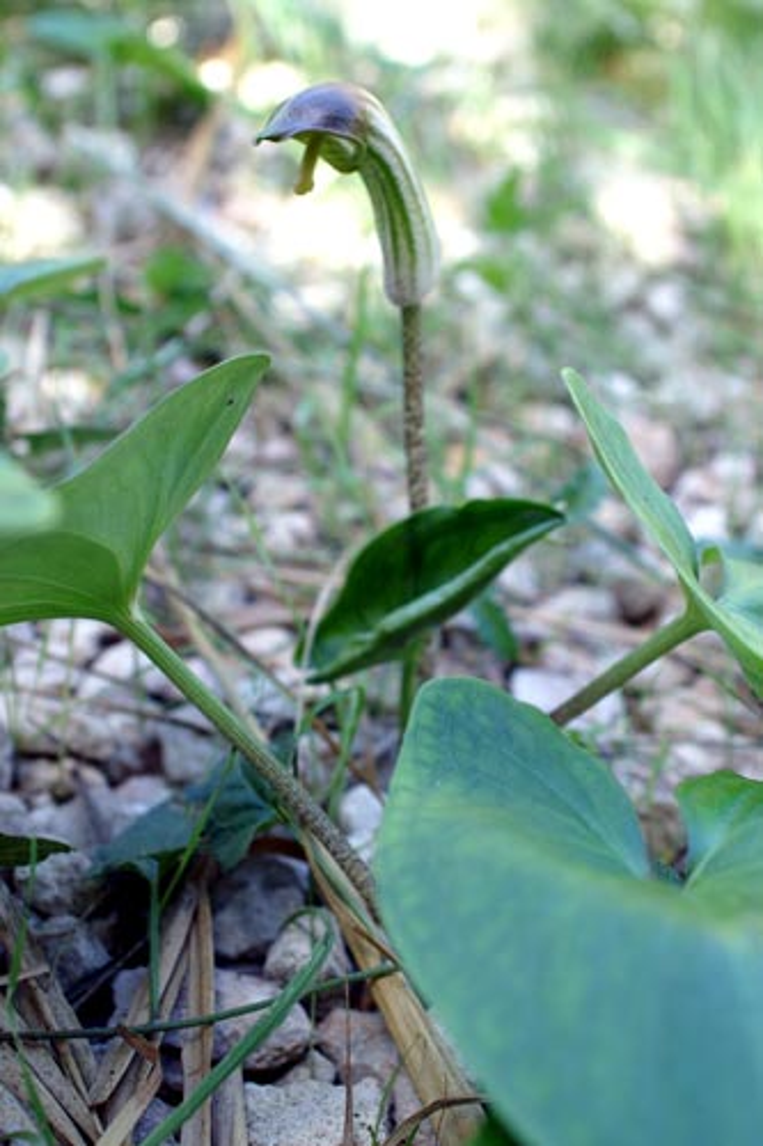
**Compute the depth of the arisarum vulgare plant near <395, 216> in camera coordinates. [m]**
0.36 meters

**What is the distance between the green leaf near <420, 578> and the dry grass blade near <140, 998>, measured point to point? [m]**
0.10 meters

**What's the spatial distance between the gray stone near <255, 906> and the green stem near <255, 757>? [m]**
0.05 meters

